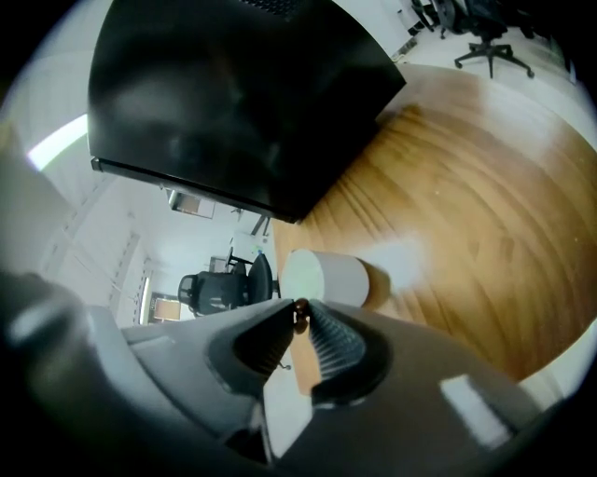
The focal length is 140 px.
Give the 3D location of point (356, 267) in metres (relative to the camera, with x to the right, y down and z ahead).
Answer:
(0.071, 0.043, 0.167)

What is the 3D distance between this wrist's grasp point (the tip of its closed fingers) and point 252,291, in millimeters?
1445

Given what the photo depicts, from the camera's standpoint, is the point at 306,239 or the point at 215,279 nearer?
the point at 306,239

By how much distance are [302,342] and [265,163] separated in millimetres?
348

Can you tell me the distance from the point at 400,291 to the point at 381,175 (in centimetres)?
16.6

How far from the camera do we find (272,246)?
218.0cm

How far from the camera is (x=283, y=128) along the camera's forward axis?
0.18m

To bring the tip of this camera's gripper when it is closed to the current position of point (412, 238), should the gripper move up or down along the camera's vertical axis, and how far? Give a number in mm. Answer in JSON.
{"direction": "up", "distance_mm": 47}

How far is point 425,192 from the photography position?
0.13 m

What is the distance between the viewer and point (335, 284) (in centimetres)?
13.4

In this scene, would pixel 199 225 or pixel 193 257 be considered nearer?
pixel 199 225

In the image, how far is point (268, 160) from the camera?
21.2 cm

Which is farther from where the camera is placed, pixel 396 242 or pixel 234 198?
pixel 234 198

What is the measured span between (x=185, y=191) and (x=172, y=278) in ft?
17.93

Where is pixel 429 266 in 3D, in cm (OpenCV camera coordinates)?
(14.1, 3.6, 11.9)

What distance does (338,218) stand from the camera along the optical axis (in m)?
0.25

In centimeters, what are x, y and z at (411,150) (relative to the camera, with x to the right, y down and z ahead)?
(15.9, -12.0, 15.2)

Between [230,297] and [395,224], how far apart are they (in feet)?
5.15

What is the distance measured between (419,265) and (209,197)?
0.34 m

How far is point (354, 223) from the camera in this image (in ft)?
0.72

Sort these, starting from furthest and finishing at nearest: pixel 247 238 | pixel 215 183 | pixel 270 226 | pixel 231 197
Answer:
pixel 247 238 > pixel 270 226 > pixel 231 197 > pixel 215 183

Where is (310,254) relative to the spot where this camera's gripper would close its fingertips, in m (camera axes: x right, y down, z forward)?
(0.017, -0.031, 0.042)

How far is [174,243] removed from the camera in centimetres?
263.1

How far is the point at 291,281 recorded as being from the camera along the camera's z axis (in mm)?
166

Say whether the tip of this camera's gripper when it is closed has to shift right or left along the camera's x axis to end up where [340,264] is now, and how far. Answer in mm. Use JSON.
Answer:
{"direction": "right", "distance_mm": 53}

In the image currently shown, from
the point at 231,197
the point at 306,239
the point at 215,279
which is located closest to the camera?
the point at 231,197

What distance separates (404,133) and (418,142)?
0.106ft
